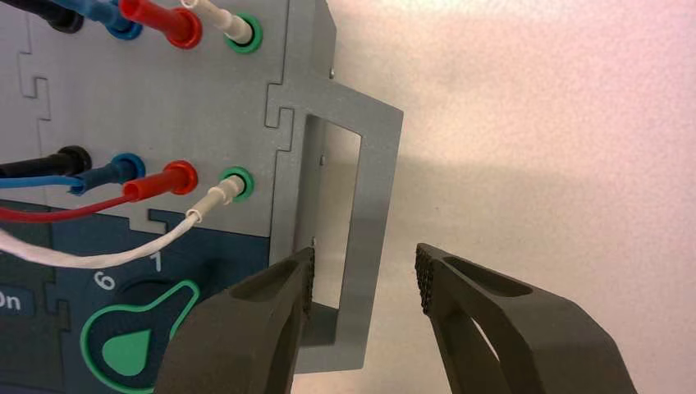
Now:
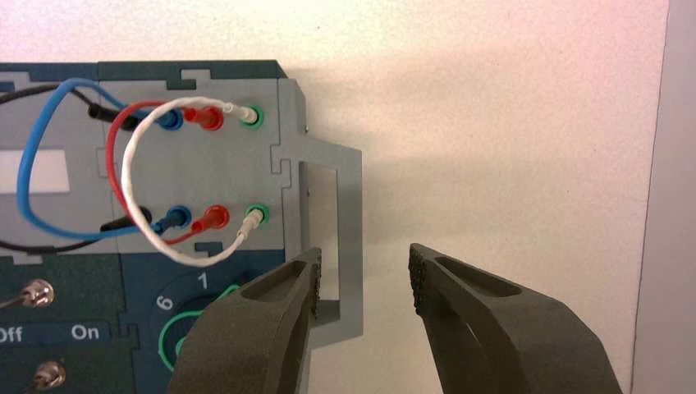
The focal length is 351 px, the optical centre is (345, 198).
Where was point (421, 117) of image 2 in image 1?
[671, 105]
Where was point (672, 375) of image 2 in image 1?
out of view
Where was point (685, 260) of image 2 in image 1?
out of view
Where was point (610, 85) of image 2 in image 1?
out of view
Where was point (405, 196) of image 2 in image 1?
[612, 206]
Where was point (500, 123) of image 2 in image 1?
out of view
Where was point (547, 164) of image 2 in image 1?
out of view
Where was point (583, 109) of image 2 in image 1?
out of view
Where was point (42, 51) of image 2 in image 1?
out of view
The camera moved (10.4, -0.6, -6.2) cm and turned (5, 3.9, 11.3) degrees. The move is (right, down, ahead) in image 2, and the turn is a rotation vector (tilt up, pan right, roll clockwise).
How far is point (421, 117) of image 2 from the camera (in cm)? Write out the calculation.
In image 1: (671, 105)
Lens distortion: small
With the camera's turn undone = (671, 105) rotated by (-5, -3.9, -11.3) degrees = (603, 87)
Disparity in x = 603 - 421 = 182 px
Pixels from centre = 603 - 345 = 258 px
Depth = (focal length · move right - pixels from centre · move ahead) / disparity = (351 · 10.4 - 258 · (-6.2)) / 182 = (3650.4 - (-1599.6)) / 182 = 5250 / 182 = 28.8 cm
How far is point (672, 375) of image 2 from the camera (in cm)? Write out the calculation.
In image 1: out of view, so can't triangulate
Depth by eye ≈ 29.4 cm
